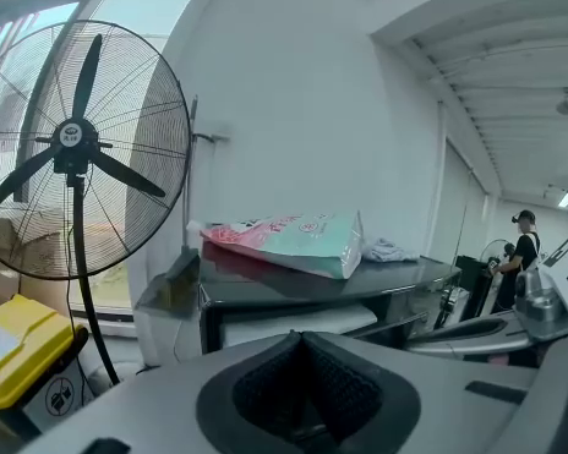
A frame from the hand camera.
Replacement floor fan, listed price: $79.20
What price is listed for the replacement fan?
The listed price is $79.20.

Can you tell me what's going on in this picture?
A wide-angle view from a gripper shows a white-walled workspace with a large black fan by a window, a pink and mint-green bag lying on a dark surface, and a person in a cap and dark clothes off to the right.

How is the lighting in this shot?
Daylight comes in through the window on the left, while the rest of the room looks softer and a bit dim, with a cool tint.

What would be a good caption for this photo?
A gripper's view of a workroom with a big fan and a colourful bag.

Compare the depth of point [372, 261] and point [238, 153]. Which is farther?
point [238, 153]

